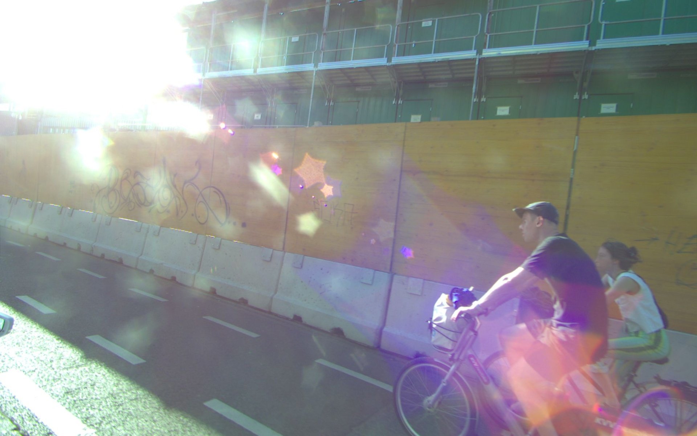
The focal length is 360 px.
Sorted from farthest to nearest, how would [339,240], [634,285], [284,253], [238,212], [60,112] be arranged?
[60,112]
[238,212]
[284,253]
[339,240]
[634,285]

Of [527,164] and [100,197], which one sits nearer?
[527,164]

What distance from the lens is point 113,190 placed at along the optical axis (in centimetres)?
889

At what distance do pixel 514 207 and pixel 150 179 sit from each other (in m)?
7.54

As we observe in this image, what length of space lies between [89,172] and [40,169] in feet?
9.50

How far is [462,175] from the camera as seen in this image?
178 inches

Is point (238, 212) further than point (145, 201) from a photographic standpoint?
No

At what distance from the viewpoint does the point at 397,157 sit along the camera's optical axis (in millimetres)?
4932

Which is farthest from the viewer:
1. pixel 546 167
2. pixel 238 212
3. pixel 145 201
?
pixel 145 201

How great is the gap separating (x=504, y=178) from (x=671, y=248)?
1.70m

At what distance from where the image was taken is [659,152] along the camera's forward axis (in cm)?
355

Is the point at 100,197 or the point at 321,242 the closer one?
the point at 321,242

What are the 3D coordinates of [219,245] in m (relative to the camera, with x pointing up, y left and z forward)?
(-0.31, 2.45, 6.72)

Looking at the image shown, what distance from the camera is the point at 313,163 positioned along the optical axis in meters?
5.73

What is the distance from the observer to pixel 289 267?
5901 mm

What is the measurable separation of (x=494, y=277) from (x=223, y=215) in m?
4.90

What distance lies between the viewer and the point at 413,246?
191 inches

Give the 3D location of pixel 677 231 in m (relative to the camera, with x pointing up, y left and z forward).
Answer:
(-0.03, -3.18, 3.48)

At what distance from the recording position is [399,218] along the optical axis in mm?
4948

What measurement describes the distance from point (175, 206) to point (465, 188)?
5988 millimetres

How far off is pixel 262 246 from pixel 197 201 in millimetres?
1954

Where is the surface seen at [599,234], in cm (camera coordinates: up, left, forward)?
(-7, -265, 380)

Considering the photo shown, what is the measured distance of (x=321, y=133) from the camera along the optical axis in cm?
569
